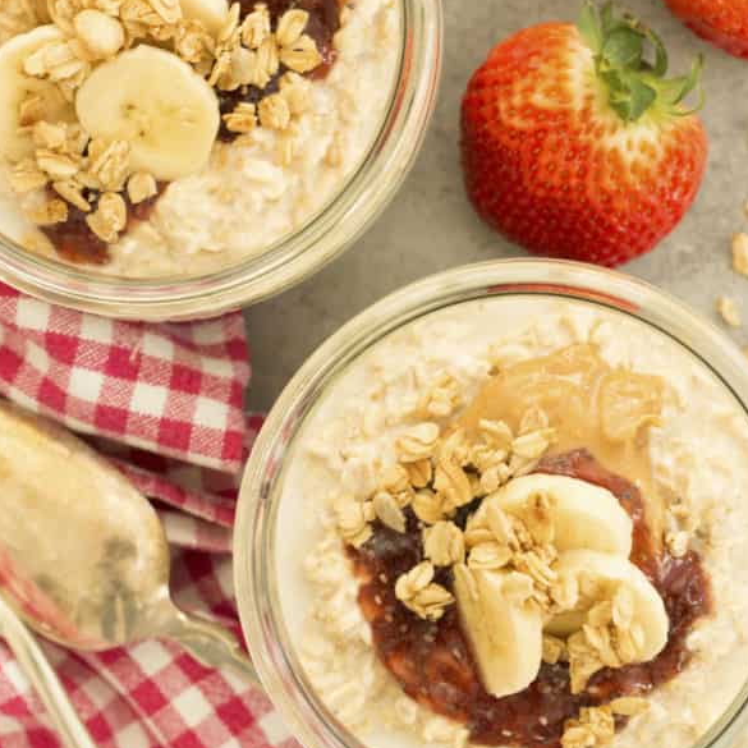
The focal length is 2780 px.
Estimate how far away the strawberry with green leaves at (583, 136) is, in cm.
52.2
